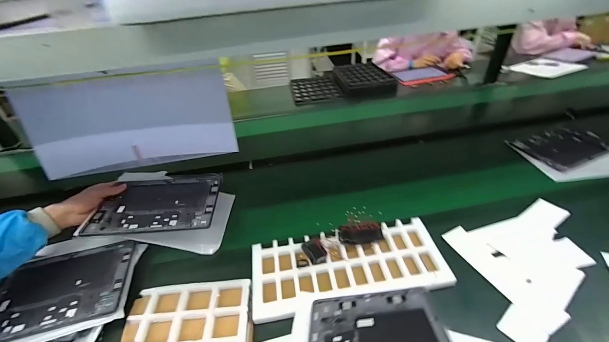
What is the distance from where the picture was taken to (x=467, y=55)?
4.795 feet

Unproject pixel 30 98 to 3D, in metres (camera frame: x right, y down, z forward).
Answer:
(-0.606, -0.161, 0.594)

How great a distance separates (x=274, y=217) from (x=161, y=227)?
31.0 cm

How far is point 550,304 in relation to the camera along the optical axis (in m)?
0.462

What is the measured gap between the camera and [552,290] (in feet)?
1.589

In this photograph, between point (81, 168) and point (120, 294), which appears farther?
point (81, 168)

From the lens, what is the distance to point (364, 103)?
122.7cm

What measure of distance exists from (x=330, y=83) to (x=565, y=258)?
42.42 inches

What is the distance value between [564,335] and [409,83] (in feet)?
3.428

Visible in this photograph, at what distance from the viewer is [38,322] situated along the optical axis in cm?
45.9

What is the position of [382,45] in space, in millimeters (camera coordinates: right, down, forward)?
(422, -678, 1446)

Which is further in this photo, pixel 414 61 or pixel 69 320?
pixel 414 61

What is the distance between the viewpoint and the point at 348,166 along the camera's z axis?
781mm

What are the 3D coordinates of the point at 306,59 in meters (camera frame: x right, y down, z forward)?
(0.020, -1.047, 2.529)

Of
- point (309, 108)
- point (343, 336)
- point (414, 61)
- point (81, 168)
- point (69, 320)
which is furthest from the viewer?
point (414, 61)

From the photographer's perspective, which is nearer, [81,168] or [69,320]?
[69,320]

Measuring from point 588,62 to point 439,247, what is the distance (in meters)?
1.459

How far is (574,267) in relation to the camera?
513 millimetres

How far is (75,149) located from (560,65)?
6.446ft

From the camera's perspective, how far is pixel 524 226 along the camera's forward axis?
0.595 metres

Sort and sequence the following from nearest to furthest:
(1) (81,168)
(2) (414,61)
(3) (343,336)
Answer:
(3) (343,336) < (1) (81,168) < (2) (414,61)

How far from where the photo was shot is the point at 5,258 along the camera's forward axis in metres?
0.470

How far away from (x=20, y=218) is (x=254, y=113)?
80.2 centimetres
